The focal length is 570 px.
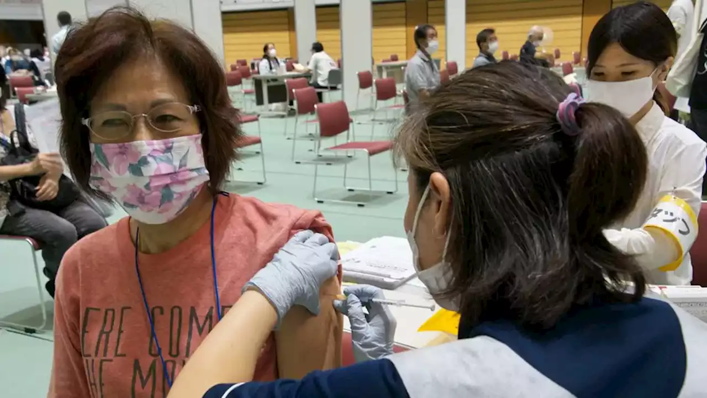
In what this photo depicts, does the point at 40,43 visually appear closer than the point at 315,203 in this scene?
No

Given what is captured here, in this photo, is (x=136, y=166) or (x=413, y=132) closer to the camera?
(x=413, y=132)

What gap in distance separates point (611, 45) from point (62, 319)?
1721mm

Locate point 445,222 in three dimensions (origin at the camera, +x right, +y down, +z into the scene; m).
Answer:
(0.13, 0.03, 0.84)

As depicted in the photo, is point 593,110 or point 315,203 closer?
point 593,110

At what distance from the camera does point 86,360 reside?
1145 mm

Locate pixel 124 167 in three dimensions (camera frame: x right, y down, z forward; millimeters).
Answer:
(-483, -67, 1206)

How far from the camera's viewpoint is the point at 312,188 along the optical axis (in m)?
5.49

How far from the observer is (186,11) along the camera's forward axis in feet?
23.2

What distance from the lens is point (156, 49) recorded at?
44.1 inches

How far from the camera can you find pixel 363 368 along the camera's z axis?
664 mm

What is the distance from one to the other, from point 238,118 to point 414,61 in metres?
4.94

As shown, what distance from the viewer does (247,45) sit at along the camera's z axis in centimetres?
1747

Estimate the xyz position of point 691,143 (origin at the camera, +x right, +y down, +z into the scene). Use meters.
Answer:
(1.03, -0.17, 1.75)

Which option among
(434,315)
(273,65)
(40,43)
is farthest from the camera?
(40,43)

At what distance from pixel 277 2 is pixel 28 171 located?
507 inches

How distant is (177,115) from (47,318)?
251 centimetres

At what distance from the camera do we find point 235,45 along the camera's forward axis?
1767 centimetres

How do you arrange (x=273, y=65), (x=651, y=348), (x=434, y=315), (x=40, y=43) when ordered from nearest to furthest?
1. (x=651, y=348)
2. (x=434, y=315)
3. (x=273, y=65)
4. (x=40, y=43)

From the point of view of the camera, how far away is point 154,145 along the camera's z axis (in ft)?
3.90

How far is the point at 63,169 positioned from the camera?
2861 mm

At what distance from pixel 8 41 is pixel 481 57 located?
17.1 metres

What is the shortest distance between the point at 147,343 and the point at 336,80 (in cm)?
905
